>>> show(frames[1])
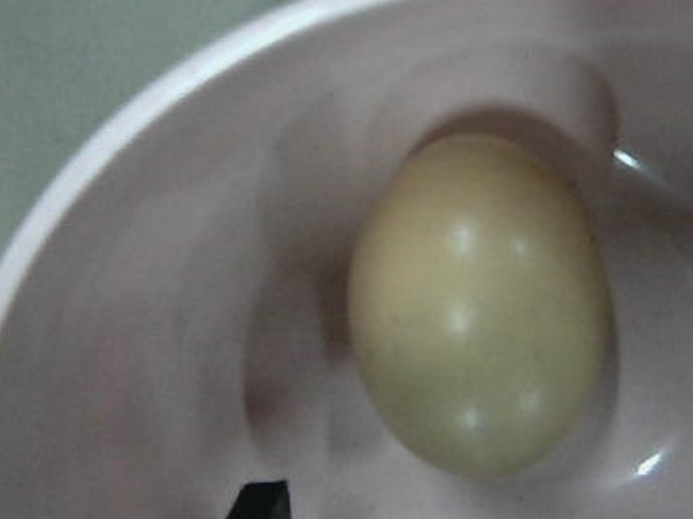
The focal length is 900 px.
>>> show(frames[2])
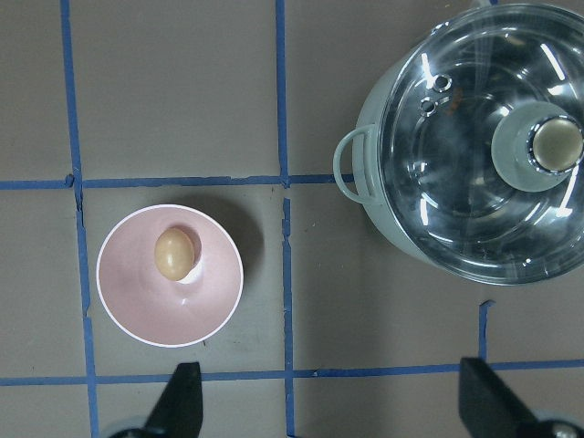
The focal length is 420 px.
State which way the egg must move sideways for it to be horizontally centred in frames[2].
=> Right
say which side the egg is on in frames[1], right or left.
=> Right
